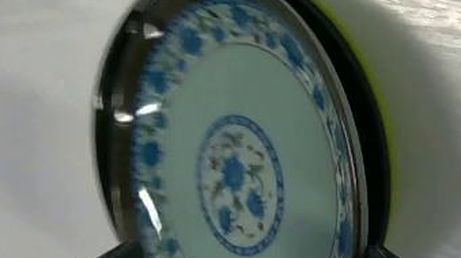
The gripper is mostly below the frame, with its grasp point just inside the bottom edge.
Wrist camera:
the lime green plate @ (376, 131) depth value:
0.156 m
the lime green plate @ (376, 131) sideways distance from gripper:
Right: 0.036 m
